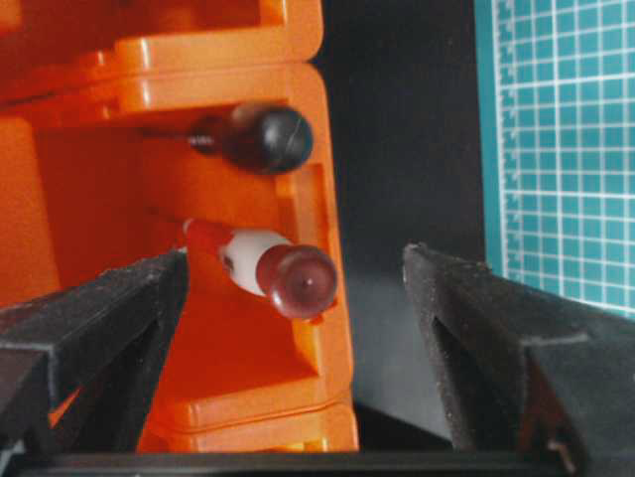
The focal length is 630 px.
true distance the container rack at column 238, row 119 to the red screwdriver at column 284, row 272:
45 millimetres
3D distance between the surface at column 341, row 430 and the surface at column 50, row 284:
101 millimetres
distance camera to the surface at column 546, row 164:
295 millimetres
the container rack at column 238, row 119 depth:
174 millimetres
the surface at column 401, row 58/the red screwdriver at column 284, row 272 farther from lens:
the surface at column 401, row 58
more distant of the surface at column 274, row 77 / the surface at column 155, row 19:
the surface at column 155, row 19
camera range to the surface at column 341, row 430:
203 millimetres
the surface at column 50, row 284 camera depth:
164 millimetres
